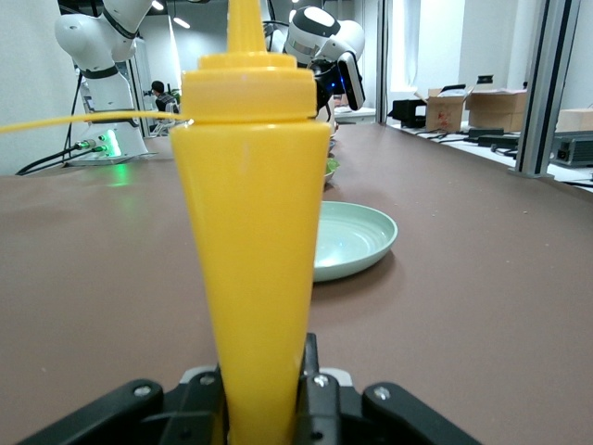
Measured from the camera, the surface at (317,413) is 9.6 centimetres away.
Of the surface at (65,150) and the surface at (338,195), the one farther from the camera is the surface at (65,150).
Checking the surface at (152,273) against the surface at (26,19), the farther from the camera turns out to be the surface at (26,19).
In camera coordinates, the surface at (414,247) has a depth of 39.4 centimetres.
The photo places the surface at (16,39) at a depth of 119.9 centimetres.
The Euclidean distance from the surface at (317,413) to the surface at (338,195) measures 52.6 centimetres.
